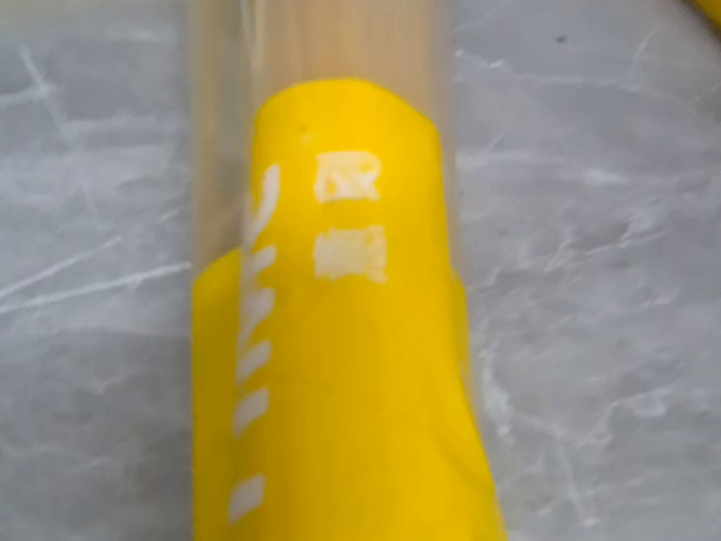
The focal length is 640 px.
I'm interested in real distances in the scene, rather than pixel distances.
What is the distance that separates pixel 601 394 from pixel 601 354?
10 mm

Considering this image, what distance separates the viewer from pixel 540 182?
0.18 meters

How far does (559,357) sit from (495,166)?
0.06 m

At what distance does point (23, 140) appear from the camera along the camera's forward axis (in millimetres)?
187

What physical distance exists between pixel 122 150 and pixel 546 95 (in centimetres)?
12.5

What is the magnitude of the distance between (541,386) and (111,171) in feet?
0.41

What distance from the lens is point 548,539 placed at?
12.0 cm

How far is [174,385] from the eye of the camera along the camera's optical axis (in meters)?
0.14

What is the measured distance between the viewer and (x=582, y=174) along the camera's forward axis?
0.605 ft

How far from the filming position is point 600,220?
6.83 inches

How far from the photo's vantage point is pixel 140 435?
0.13 metres

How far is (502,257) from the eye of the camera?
0.540 ft

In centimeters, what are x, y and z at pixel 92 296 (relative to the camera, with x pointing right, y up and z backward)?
(-6.4, -0.7, -15.4)

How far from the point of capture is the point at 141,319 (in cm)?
15.0

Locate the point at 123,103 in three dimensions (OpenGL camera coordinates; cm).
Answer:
(-6.9, 4.4, -19.7)

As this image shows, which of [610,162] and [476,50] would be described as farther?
[476,50]

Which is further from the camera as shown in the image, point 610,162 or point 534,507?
point 610,162

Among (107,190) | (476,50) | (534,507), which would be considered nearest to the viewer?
(534,507)

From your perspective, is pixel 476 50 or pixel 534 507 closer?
pixel 534 507

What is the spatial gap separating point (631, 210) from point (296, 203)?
11.9 cm

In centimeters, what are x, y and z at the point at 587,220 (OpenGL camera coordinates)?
(6.0, 1.1, -17.3)

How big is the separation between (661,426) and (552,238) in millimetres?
53

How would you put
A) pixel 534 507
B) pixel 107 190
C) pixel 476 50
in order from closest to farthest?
1. pixel 534 507
2. pixel 107 190
3. pixel 476 50
